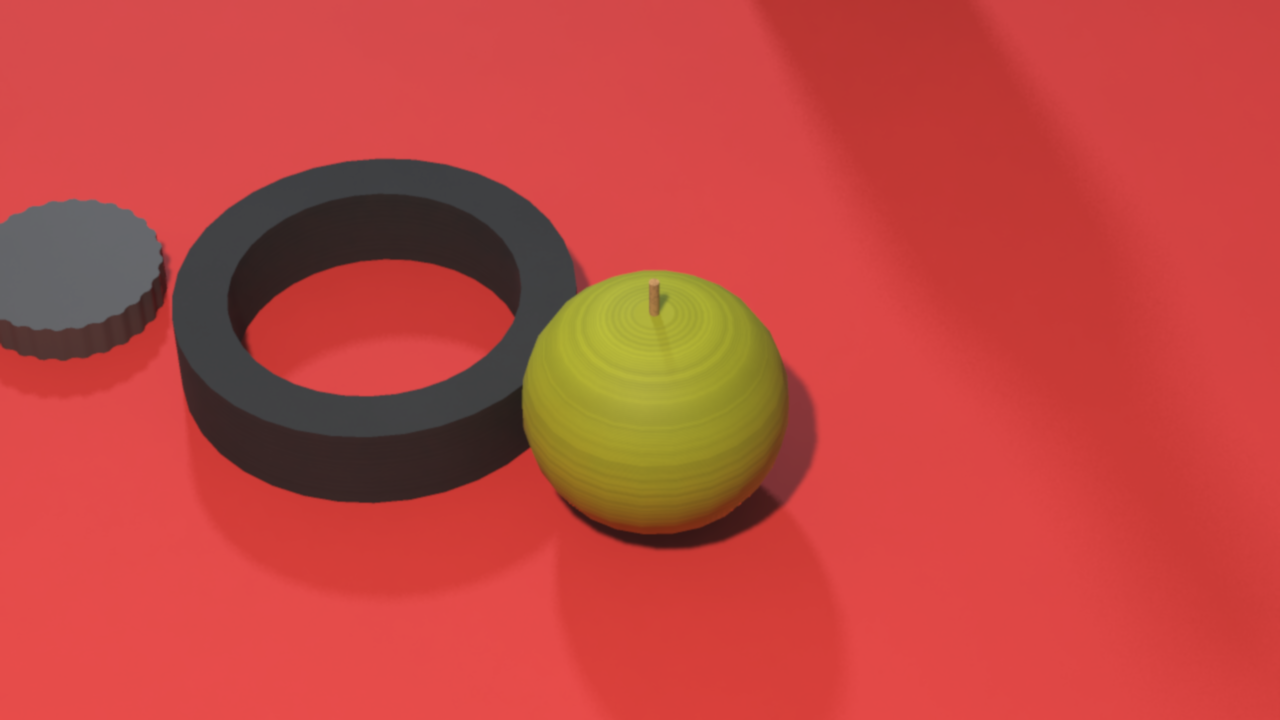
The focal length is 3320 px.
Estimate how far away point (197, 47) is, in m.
0.966
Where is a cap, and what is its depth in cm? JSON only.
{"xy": [77, 279], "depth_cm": 88.0}
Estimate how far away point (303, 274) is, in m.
0.894
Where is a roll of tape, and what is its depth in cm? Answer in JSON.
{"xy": [346, 230], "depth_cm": 89.1}
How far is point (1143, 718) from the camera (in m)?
0.784
